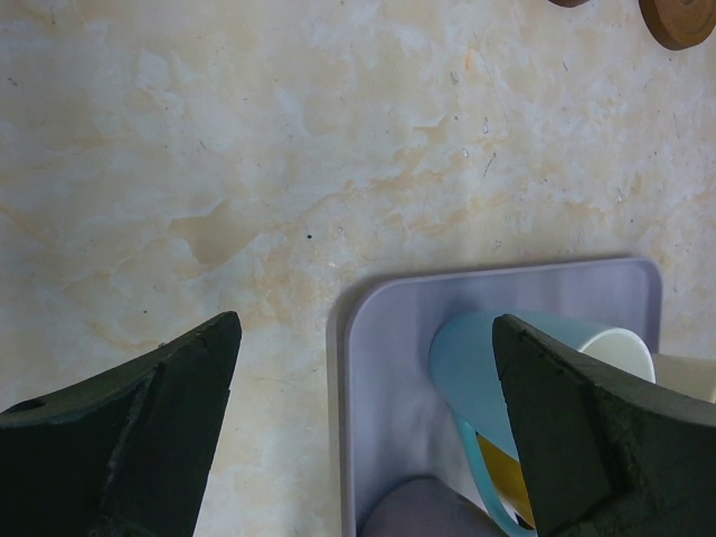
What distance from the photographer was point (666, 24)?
35.3 centimetres

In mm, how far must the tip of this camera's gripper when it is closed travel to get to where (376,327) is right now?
116

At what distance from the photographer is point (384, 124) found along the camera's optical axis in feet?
0.84

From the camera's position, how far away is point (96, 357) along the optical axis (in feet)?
0.66

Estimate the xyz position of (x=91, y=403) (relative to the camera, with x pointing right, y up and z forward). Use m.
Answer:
(-0.048, -0.024, 0.076)

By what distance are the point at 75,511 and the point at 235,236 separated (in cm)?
16.5

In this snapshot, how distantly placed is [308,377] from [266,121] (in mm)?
142

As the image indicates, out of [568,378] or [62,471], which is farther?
[568,378]

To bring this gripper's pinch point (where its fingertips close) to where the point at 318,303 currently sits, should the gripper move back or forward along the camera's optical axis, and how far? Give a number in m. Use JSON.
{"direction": "forward", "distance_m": 0.099}

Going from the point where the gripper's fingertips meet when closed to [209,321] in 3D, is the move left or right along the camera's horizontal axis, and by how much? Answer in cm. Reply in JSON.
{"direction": "left", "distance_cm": 4.8}

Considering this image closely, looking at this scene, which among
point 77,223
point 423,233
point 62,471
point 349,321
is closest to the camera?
point 62,471

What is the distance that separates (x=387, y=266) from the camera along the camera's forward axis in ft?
0.88

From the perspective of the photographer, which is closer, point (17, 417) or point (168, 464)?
point (17, 417)

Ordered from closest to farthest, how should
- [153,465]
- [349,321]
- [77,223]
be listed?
[153,465] < [77,223] < [349,321]

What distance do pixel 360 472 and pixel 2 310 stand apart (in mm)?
204

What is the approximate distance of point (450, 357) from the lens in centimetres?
26.5

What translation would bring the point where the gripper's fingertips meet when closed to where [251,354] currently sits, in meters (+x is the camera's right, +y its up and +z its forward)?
(-0.061, -0.026, 0.084)

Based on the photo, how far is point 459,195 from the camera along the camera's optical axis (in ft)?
0.94

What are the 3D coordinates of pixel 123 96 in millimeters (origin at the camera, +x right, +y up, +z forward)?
(-108, 78, 195)

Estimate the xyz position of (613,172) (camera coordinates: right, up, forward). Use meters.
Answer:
(0.206, 0.079, 0.357)

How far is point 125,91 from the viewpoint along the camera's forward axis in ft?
0.64

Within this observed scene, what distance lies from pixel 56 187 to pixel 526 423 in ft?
0.67

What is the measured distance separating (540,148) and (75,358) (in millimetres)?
314

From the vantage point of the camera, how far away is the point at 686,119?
1.302ft

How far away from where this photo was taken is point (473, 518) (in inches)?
9.51

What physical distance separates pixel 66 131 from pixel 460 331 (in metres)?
0.23

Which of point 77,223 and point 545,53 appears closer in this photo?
point 77,223
